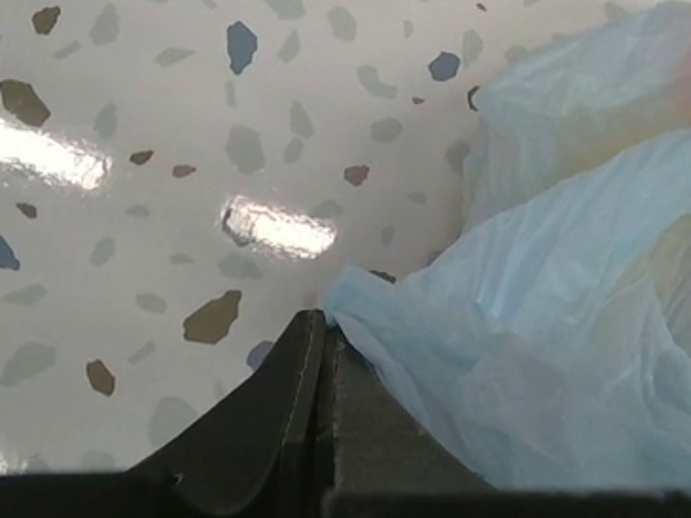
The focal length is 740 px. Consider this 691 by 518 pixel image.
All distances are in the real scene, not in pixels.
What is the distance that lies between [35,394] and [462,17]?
0.23 meters

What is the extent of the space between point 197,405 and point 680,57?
210 mm

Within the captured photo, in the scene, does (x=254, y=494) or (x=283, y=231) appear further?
(x=283, y=231)

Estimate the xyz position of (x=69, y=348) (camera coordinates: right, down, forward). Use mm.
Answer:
(-100, 32, 272)

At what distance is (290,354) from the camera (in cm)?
11.9

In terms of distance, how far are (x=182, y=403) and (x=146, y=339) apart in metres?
0.03

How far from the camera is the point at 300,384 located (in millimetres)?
104

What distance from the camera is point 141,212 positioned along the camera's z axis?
0.921 feet

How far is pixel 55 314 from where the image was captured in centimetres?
27.1

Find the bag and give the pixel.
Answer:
(655, 299)

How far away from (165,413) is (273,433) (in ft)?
0.67

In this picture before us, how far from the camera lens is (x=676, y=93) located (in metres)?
0.23

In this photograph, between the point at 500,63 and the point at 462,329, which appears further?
the point at 500,63

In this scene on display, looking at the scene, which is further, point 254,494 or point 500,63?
point 500,63

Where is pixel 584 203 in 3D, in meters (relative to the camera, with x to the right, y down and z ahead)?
(0.061, -0.014, 0.186)

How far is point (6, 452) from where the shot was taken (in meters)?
0.27

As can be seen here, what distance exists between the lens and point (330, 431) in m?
0.09

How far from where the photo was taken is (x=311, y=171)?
0.981 feet
